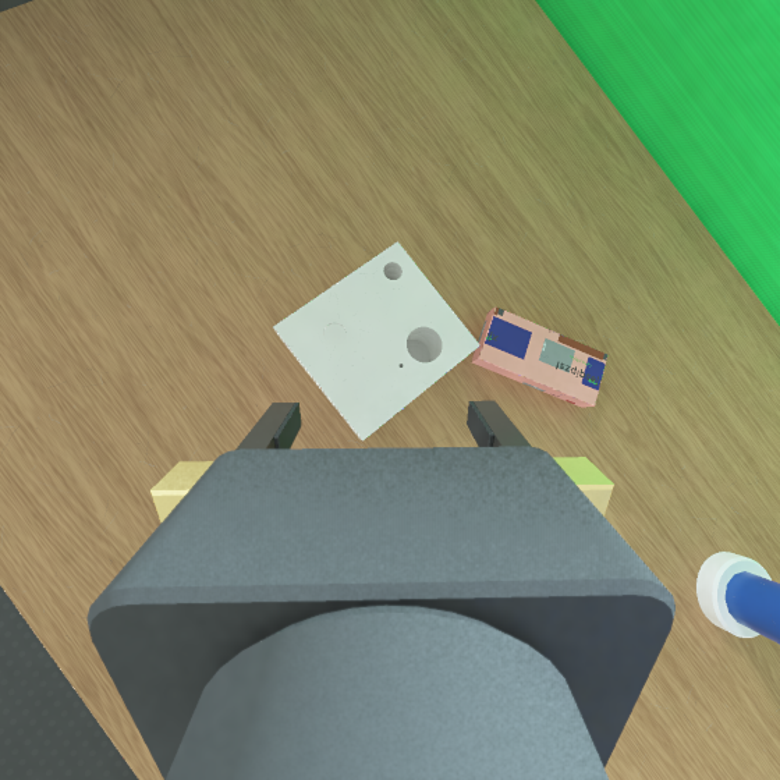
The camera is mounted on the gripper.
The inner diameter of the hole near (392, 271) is 0.02m.
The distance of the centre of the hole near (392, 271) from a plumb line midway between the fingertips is 0.15m.
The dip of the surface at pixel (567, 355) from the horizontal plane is 0 deg.
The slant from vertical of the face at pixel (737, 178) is 0 deg.
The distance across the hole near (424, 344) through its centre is 0.04m.
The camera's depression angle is 79 deg.
